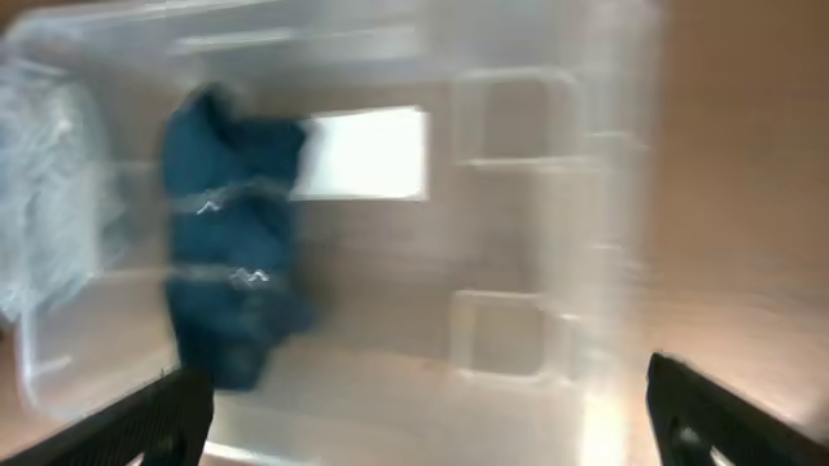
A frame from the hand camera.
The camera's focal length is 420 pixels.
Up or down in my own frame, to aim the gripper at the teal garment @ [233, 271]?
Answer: down
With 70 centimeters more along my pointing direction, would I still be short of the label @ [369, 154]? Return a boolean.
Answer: False
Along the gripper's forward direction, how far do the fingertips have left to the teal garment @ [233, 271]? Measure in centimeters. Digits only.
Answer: 21.2
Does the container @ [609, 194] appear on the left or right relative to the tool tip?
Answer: right
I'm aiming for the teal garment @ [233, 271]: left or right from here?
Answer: left
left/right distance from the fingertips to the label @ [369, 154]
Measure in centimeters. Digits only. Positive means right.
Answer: -3.6
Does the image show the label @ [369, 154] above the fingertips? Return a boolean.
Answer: True
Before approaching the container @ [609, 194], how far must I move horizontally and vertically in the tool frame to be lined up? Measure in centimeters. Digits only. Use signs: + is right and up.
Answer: [14.6, -3.3]
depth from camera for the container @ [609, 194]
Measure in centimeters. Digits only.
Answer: 31.1
